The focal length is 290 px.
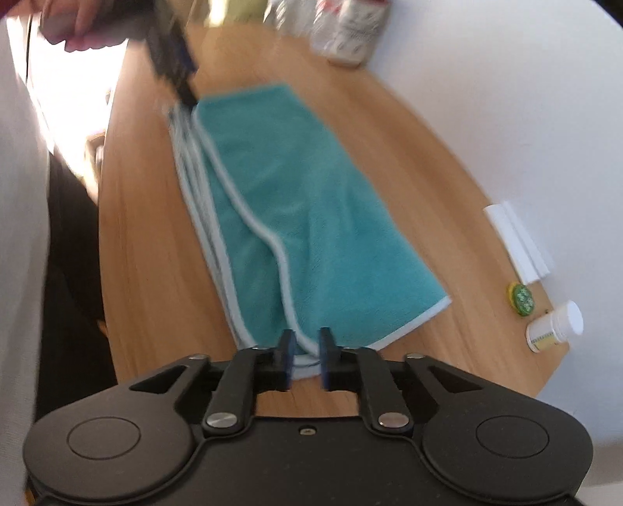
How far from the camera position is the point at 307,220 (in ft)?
0.812

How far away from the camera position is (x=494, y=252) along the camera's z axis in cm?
30.2

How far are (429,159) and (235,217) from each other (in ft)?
0.897

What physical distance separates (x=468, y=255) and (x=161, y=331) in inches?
12.04

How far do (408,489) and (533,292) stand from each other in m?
0.363

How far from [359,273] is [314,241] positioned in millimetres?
45

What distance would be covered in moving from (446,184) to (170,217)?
0.320 m

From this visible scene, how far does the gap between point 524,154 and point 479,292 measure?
0.193m

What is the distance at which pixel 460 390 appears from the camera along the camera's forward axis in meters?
0.071

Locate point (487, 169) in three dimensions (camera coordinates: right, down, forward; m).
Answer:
(0.240, -0.143, 0.336)

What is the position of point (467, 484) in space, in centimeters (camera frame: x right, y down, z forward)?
(2.7, 3.7, 3.5)

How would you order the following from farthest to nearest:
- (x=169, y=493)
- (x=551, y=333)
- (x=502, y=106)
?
(x=502, y=106) > (x=551, y=333) > (x=169, y=493)

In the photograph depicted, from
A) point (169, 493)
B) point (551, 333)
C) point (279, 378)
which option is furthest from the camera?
point (551, 333)

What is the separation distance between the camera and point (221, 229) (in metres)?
0.226

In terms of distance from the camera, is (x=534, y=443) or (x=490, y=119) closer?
(x=534, y=443)

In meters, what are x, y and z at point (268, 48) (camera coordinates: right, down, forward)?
(-0.090, -0.419, 0.420)

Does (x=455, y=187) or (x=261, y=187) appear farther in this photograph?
(x=455, y=187)

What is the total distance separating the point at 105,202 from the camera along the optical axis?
220 millimetres

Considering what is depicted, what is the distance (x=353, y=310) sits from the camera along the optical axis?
0.220 m

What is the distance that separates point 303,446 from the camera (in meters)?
0.049

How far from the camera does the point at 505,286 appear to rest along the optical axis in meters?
0.283

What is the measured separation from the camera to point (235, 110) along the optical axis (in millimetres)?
297
